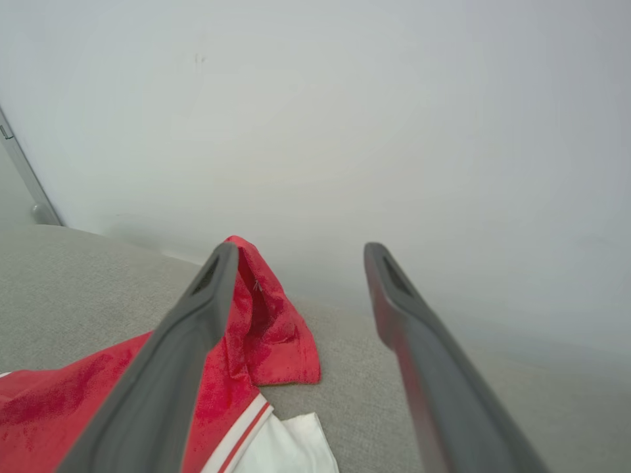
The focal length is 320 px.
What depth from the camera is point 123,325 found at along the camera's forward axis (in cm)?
34.6

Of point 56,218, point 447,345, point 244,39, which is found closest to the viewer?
point 447,345

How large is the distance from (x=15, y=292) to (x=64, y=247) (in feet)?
0.37

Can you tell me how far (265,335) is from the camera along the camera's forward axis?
33.5 centimetres

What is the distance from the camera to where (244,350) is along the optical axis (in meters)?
0.32

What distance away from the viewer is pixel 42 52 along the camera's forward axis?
524mm

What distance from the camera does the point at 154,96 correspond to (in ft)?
1.62

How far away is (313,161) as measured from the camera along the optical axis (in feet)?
1.50

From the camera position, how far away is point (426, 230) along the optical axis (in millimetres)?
456

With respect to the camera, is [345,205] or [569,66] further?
[345,205]

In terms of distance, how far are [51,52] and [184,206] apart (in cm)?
35.5

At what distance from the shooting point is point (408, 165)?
0.42m

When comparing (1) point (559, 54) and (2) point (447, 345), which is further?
(1) point (559, 54)

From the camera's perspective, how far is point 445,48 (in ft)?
1.11

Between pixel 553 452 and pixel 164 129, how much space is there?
62.7cm

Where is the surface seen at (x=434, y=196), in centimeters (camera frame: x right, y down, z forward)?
(15.5, -5.3, 42.7)

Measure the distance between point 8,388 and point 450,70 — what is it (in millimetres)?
539

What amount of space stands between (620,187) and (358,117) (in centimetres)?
30.0

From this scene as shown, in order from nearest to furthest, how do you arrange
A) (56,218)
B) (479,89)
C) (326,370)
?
(326,370), (479,89), (56,218)

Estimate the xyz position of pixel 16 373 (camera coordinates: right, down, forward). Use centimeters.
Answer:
(-29.0, 13.4, 28.3)

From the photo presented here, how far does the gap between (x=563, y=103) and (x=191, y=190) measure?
54.0 cm

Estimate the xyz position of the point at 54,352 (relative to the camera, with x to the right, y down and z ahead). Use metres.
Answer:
(-0.273, 0.122, 0.311)

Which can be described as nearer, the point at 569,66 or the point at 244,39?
the point at 569,66
